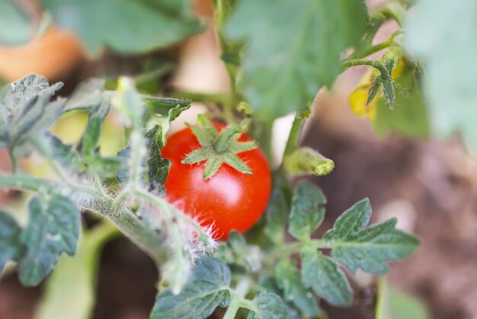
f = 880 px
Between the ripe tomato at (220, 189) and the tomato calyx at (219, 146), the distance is 0.012 meters.
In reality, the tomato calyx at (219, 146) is 0.019 meters wide.
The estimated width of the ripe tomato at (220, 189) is 0.032 meters.
